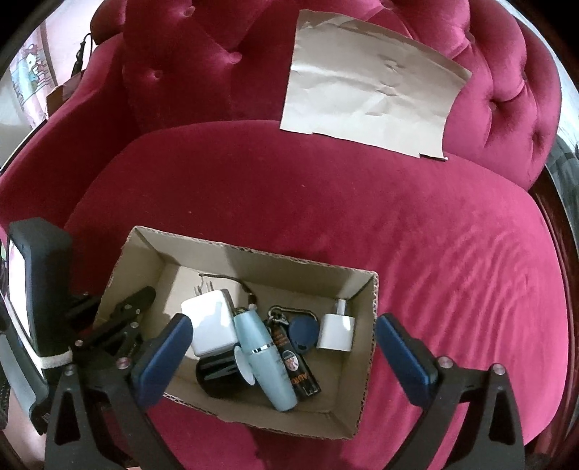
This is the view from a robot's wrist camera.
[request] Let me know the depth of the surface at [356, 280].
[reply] 16.0 cm
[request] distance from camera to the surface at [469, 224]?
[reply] 24.2 cm
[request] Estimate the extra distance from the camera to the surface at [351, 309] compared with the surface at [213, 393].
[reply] 5.4 cm
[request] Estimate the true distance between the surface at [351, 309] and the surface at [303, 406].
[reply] 9.8 cm
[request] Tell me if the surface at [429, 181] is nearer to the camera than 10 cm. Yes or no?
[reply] no
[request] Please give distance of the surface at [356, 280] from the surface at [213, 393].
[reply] 14.0 cm
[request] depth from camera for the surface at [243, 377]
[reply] 13.6 cm
